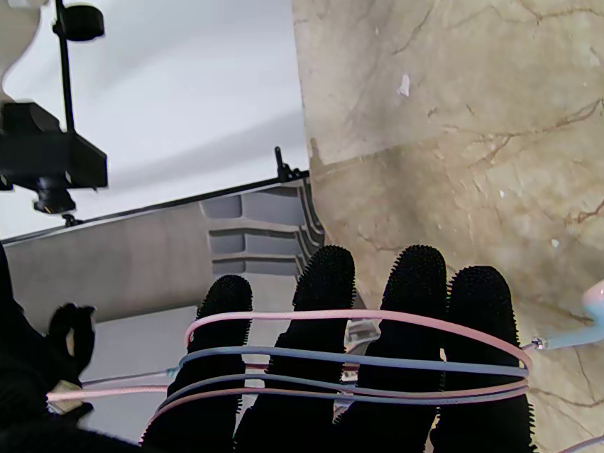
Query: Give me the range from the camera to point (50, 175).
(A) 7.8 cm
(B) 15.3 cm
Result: B
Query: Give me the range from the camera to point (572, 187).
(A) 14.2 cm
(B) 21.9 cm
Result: B
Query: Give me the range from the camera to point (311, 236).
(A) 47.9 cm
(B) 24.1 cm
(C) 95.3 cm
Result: C
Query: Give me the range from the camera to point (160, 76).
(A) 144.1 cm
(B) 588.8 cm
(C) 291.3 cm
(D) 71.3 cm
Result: A
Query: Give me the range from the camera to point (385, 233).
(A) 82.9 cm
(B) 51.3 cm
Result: B
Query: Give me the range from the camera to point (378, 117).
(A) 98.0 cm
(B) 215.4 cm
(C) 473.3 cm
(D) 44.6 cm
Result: D
